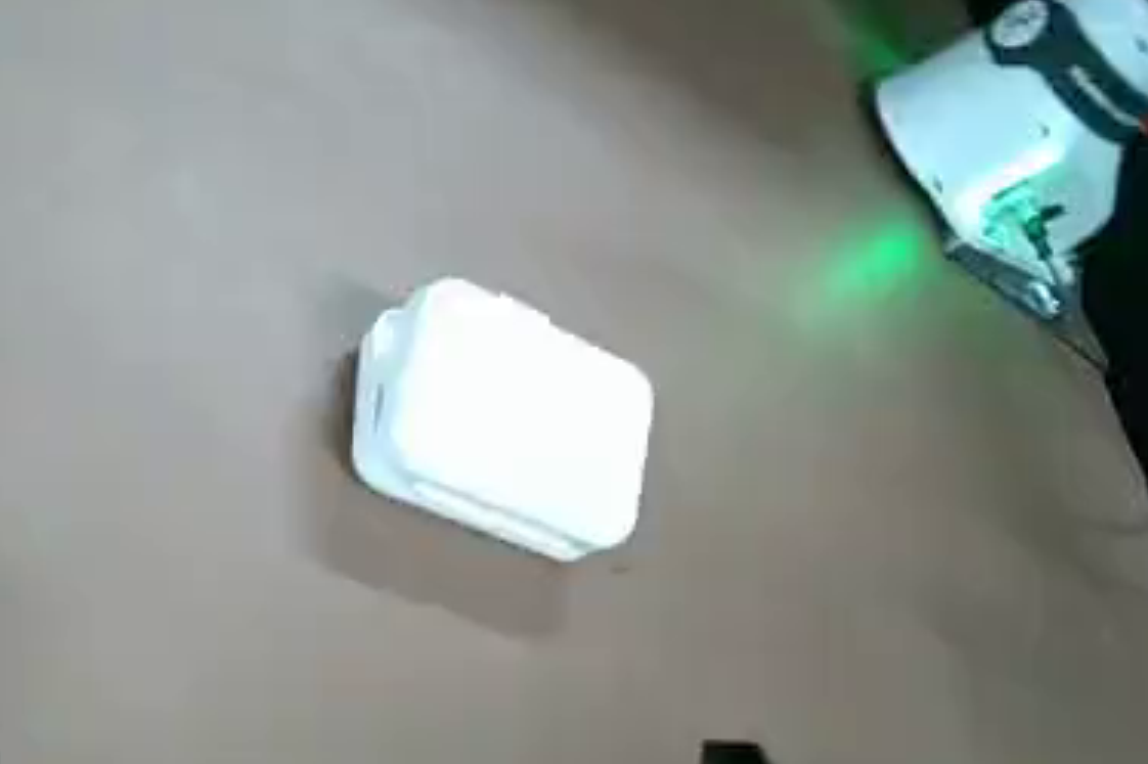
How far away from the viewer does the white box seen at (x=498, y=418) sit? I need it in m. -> 0.417 meters
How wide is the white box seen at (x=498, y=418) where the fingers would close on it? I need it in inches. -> 4.5 inches
